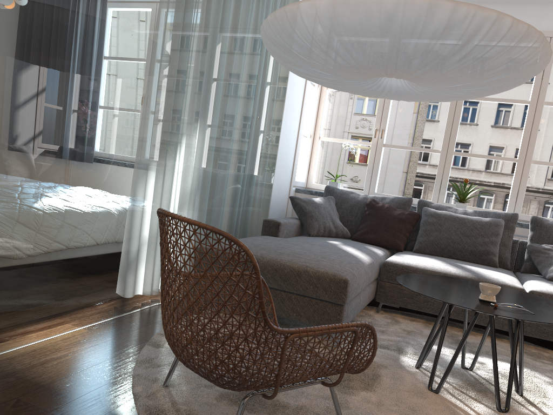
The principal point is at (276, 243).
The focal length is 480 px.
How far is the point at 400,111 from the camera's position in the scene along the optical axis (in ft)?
193

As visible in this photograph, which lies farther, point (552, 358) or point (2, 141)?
point (552, 358)

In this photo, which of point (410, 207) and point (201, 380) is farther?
point (410, 207)

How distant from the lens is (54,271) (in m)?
2.15

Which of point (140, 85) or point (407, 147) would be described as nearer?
point (140, 85)

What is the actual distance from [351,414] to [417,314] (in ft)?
6.42

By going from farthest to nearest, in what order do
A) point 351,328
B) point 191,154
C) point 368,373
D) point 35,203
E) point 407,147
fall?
point 407,147, point 191,154, point 368,373, point 35,203, point 351,328

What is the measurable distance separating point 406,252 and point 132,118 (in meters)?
2.50

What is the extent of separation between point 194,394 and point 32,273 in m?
0.88

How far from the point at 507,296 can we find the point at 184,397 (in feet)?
5.26

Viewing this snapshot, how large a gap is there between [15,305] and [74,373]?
40cm

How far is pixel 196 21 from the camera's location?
9.18 ft

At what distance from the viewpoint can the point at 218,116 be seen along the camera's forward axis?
324cm

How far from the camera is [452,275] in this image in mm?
3301

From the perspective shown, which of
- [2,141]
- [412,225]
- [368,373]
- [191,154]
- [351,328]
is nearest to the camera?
[351,328]

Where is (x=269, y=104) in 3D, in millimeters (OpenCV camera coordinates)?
(-60, -1152, 3948)

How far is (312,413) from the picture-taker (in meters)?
1.83

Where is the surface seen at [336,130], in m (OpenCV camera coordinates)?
(7.88, -14.90, 63.04)

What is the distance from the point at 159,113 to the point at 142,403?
1596mm

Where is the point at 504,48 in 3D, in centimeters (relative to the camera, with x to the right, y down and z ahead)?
(95, -81, 199)

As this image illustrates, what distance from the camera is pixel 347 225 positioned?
170 inches

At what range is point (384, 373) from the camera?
7.70ft

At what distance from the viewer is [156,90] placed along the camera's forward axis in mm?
2578
